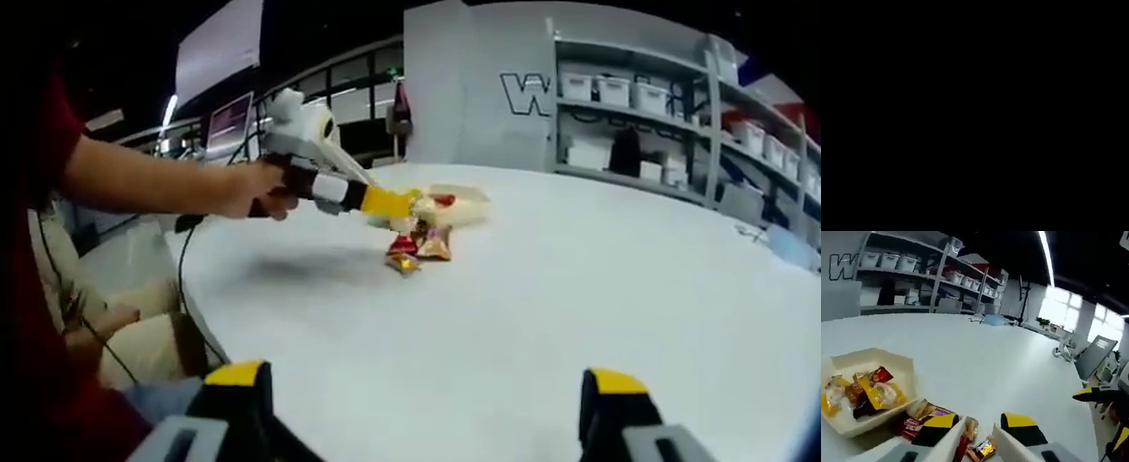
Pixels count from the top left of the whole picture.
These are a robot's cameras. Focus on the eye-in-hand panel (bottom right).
From the lens, the narrow red packet at (962,447) is about 12 centimeters away.
Along the camera's viewing axis, the round white table at (982,355) is 43 centimeters out.
The cream paper container at (901,369) has a depth from the camera of 23 centimeters.
Looking through the camera, the surface at (1053,412) is about 21 centimeters away.
In the real scene, the round white table at (982,355) and the surface at (883,265) are separated by 194 centimeters, point to point.
Seen from the camera, the surface at (1066,283) lies at a depth of 383 centimeters.
The z-distance from the camera to the surface at (1007,427) is 8 centimeters.
Seen from the camera, the surface at (1055,330) lies at a depth of 293 centimeters.
